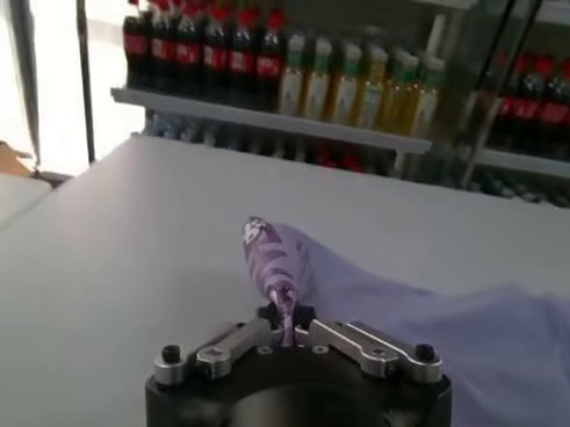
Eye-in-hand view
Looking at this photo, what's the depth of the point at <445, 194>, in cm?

54 cm

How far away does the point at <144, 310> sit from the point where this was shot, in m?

0.27 m

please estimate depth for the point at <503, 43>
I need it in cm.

87 cm

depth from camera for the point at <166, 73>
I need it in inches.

40 in

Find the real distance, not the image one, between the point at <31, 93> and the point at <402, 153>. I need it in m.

1.63 m

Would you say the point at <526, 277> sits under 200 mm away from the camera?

No

